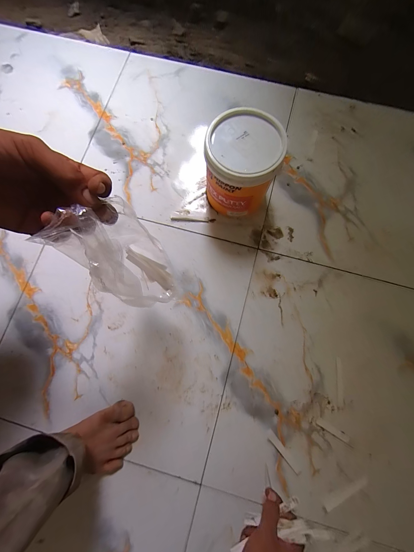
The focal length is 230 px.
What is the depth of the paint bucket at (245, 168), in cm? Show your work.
Opposite edges: (245, 107), (245, 216)
Physical span ≈ 23.9 cm
Apparent span = 216 − 107 = 109 px
Depth = focal length × physical span / apparent span = 230 × 23.9 / 109 = 50.4 cm
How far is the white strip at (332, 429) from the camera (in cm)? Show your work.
Opposite edges: (316, 420), (349, 441)
Physical span ≈ 8.1 cm
Apparent span = √((349 − 316)² + (441 − 420)²) = 39 px
Depth = focal length × physical span / apparent span = 230 × 8.1 / 39 = 47.8 cm
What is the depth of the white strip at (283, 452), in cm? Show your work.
Opposite edges: (267, 431), (300, 471)
Physical span ≈ 10.4 cm
Apparent span = √((300 − 267)² + (471 − 431)²) = 52 px
Depth = focal length × physical span / apparent span = 230 × 10.4 / 52 = 46.0 cm
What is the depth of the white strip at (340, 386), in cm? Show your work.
Opposite edges: (339, 358), (340, 409)
Physical span ≈ 10.7 cm
Apparent span = √((340 − 339)² + (409 − 358)²) = 51 px
Depth = focal length × physical span / apparent span = 230 × 10.7 / 51 = 48.3 cm
